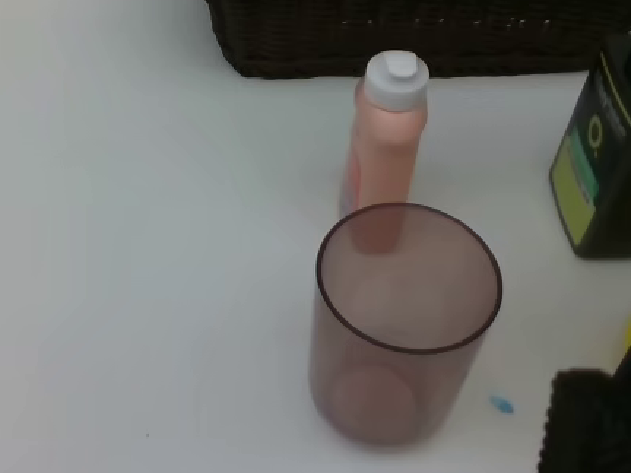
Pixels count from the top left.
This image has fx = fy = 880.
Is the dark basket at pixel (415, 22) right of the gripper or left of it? right
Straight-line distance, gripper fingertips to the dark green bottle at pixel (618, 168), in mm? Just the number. 337
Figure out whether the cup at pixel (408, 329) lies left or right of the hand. right
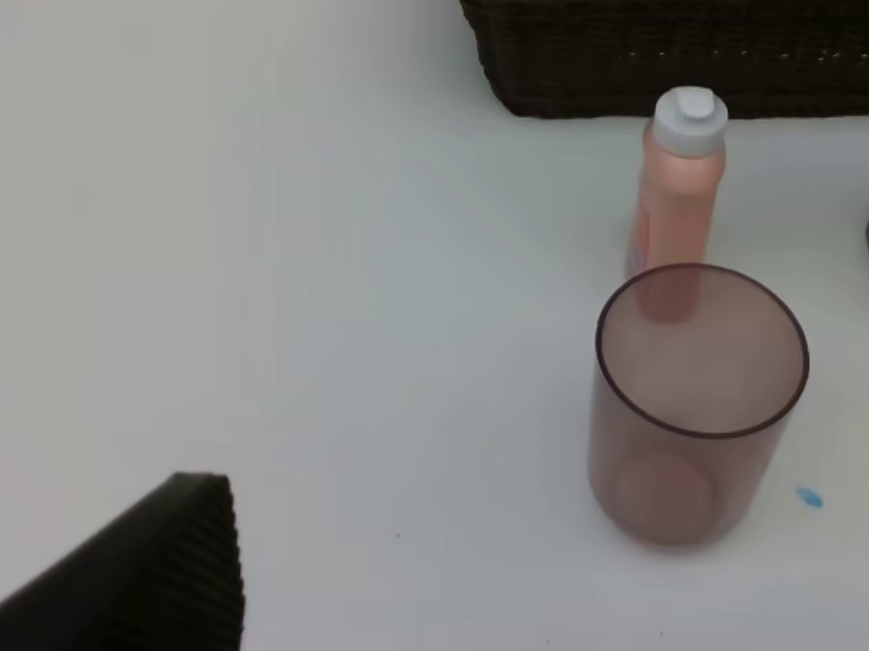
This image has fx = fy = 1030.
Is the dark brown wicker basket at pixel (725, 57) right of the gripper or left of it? right
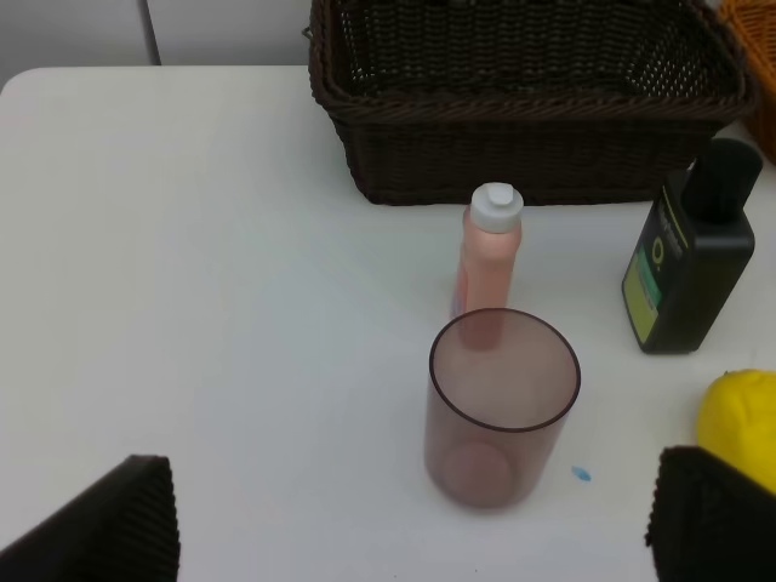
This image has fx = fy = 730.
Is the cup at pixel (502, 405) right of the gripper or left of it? right
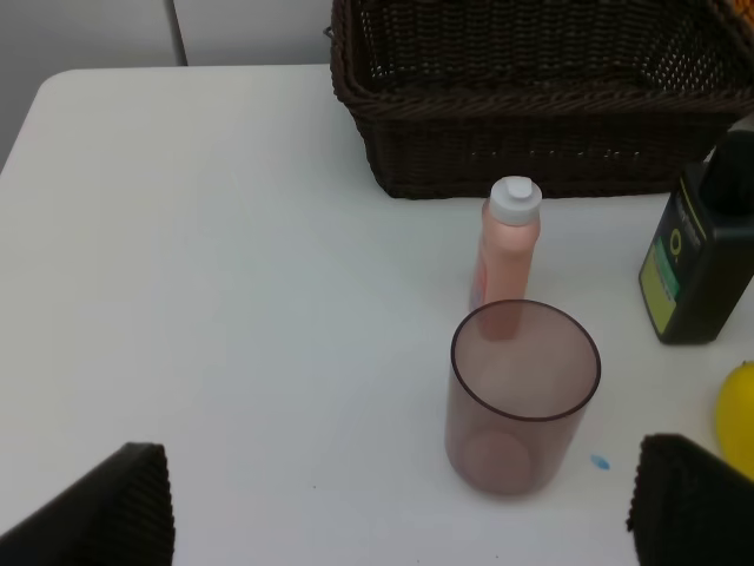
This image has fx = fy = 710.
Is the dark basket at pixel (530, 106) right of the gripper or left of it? right
